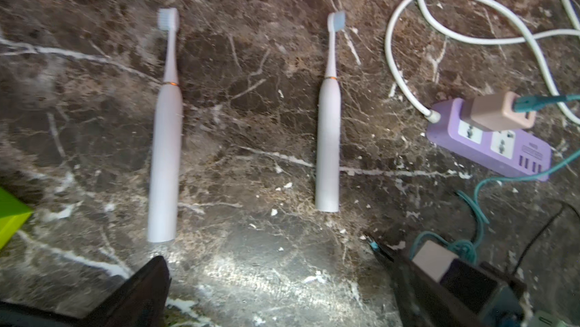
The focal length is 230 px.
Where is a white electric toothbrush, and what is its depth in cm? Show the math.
Position in the image: (167, 135)
Endpoints: (161, 241), (173, 8)
Apparent size = √((173 - 161)² + (241 - 8)²) = 233 px
Actual size ≈ 20.9 cm
Distance from the camera = focal length × actual size / apparent size = 230 × 20.9 / 233 = 20.6 cm
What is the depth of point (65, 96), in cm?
21.7
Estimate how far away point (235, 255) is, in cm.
23.4
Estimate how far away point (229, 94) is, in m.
0.249
